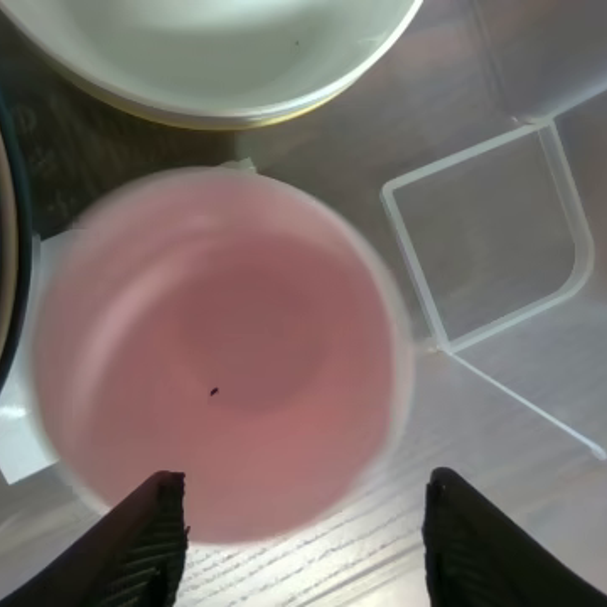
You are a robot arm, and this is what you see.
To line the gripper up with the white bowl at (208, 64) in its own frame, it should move 26mm to the left and 64mm up.
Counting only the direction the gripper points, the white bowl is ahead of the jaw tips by 115mm.
